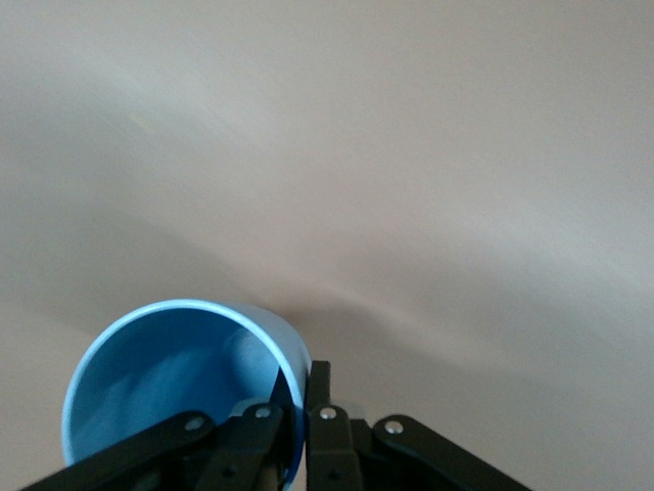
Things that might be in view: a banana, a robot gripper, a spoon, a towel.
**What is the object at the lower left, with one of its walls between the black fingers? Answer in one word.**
Cup

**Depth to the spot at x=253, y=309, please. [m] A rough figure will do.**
0.18 m

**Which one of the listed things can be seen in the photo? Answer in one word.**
Gripper

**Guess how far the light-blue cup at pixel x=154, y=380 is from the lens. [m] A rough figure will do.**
0.16 m

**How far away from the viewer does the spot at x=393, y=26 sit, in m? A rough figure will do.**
0.21 m

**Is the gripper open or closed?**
The gripper is closed on the wall of the object it is holding.

